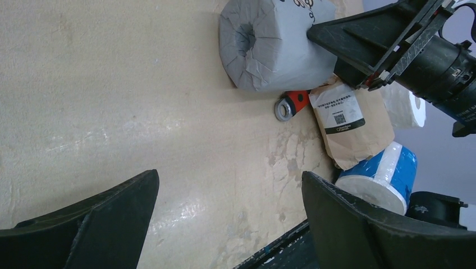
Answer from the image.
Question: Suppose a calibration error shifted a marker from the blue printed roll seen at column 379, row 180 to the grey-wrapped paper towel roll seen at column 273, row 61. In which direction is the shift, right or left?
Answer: left

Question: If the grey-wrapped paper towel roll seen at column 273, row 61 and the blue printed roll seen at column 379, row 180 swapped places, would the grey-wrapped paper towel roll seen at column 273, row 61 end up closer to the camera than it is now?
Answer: no

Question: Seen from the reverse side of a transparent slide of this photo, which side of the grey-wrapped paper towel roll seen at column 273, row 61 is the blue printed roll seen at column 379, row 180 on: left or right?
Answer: left

